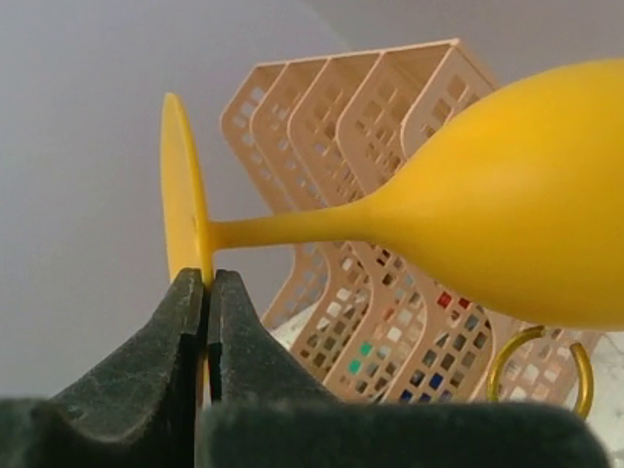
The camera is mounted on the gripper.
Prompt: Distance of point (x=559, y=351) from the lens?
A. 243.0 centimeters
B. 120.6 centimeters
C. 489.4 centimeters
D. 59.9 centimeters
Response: D

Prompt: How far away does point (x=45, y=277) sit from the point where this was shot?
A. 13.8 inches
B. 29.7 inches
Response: B

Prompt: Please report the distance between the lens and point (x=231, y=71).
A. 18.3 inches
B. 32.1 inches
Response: B

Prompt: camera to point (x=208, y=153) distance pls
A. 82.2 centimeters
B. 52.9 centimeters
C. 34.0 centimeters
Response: A

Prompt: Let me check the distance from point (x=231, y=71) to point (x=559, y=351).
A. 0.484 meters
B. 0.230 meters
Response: A

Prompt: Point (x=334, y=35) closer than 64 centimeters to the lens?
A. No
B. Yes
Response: A

